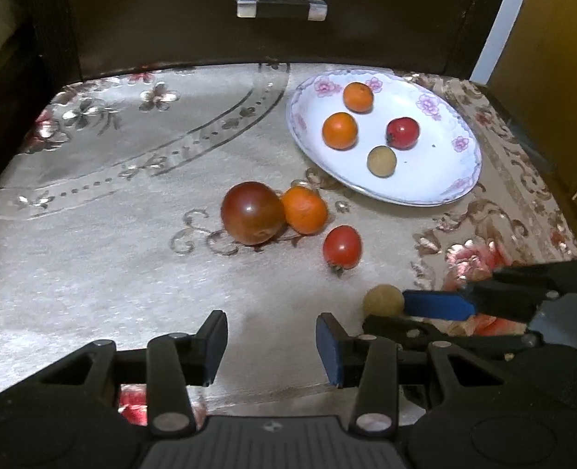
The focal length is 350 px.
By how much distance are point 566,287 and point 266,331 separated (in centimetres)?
17.7

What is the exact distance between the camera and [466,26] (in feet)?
1.074

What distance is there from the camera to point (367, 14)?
31.5 cm

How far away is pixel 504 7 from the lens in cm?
63.7

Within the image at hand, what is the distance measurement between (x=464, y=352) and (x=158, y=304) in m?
0.180

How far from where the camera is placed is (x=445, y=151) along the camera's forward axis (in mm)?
305

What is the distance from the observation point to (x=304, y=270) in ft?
0.774

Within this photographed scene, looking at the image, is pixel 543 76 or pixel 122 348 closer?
pixel 122 348

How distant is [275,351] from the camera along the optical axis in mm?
202

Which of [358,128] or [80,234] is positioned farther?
[358,128]

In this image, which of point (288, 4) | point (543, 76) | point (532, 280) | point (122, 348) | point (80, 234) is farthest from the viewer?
point (543, 76)

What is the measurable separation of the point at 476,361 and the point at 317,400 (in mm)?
129

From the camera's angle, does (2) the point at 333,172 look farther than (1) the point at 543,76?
No

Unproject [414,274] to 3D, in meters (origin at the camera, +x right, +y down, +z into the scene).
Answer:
(0.094, 0.029, 0.243)

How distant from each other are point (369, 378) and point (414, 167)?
25.6 cm

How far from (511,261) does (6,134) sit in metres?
0.490

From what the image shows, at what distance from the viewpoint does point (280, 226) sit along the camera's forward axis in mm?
232

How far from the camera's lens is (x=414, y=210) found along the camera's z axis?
27.6cm

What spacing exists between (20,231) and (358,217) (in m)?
0.270

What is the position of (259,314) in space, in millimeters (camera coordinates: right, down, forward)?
(-18, 50, 214)

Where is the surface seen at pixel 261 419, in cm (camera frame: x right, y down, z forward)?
(-0.5, 3.6, 6.1)

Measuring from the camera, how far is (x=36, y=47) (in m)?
0.265

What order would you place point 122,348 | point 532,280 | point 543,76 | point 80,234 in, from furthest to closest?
1. point 543,76
2. point 80,234
3. point 122,348
4. point 532,280
